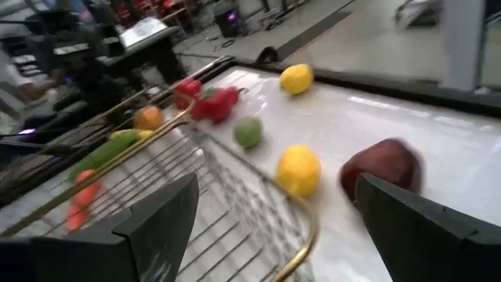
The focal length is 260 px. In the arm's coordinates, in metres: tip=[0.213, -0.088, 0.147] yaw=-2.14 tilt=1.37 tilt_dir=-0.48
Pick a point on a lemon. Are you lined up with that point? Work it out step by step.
Lemon: at (298, 168)
Going straight down, the gripper lands: below the image
Gap right in the image: about -0.001 m
Gap up in the image: about 0.128 m
Image right, in the arm's axes = (cos(yaw), sin(yaw)) = (cos(-2.14), sin(-2.14)) = (-0.539, -0.842)
Image up, in the arm's axes = (-sin(yaw), cos(yaw)) = (0.842, -0.539)
Move = gap right * image right + gap up * image up = -0.001 * (-0.539, -0.842) + 0.128 * (0.842, -0.539) = (0.108, -0.068) m
Target = tip + move = (0.213, -0.088) + (0.108, -0.068) = (0.321, -0.156) m
Length of the move = sqrt(0.108^2 + (-0.068)^2) = 0.128 m
Lined up (within 0.02 m)? 0.128 >= 0.02, so no
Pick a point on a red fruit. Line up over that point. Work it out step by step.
Red fruit: at (387, 160)
Going straight down, the gripper lands: below the image
Gap right in the image: about 0.075 m
Gap up in the image: about 0.094 m
Image right, in the arm's axes = (cos(yaw), sin(yaw)) = (cos(-2.14), sin(-2.14)) = (-0.539, -0.842)
Image up, in the arm's axes = (-sin(yaw), cos(yaw)) = (0.842, -0.539)
Move = gap right * image right + gap up * image up = 0.075 * (-0.539, -0.842) + 0.094 * (0.842, -0.539) = (0.039, -0.114) m
Target = tip + move = (0.213, -0.088) + (0.039, -0.114) = (0.252, -0.202) m
Length of the move = sqrt(0.039^2 + (-0.114)^2) = 0.120 m
Already lined up (within 0.02 m)? 0.120 >= 0.02, so no
